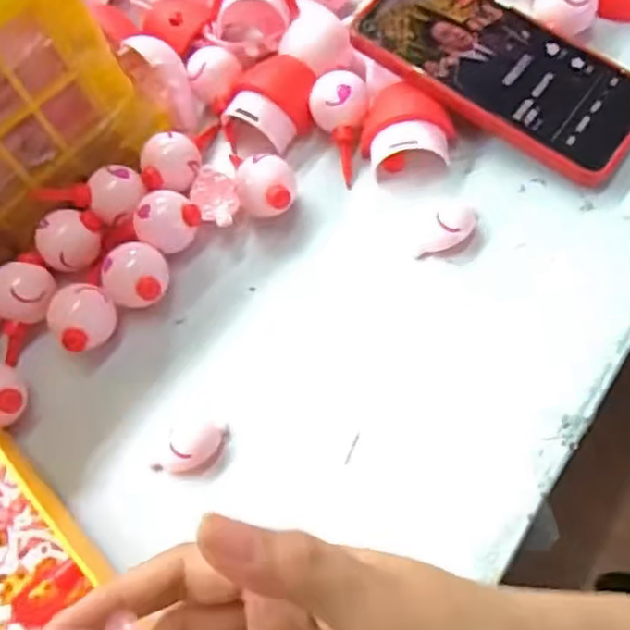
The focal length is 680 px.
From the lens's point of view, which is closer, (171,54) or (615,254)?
(615,254)

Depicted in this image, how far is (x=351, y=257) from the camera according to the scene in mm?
376

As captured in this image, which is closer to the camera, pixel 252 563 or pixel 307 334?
pixel 252 563

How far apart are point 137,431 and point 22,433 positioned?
61 mm

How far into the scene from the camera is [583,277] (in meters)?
0.349

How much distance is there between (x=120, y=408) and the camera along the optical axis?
356mm

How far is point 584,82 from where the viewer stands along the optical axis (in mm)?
379

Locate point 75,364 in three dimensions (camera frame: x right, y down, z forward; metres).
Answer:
(-0.128, 0.027, 0.366)

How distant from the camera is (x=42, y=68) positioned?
1.135ft

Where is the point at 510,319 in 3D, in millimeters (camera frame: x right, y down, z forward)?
(100, 2, 348)

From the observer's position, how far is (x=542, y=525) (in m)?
0.660

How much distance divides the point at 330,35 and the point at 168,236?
0.160 m

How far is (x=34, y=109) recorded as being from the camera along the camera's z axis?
358mm

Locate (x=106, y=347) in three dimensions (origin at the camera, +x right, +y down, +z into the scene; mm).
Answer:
(-113, 18, 370)

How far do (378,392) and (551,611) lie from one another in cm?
14.5

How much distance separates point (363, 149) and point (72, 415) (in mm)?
219

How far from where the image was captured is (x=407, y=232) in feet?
1.229

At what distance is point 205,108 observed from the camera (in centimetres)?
43.7

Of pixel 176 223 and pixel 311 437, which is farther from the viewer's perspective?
pixel 176 223

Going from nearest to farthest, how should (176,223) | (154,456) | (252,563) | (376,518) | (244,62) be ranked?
(252,563), (376,518), (154,456), (176,223), (244,62)

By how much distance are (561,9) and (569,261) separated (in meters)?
0.152

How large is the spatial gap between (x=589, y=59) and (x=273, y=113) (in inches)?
7.18

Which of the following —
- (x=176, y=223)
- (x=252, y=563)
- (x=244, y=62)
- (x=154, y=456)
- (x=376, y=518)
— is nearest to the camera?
(x=252, y=563)
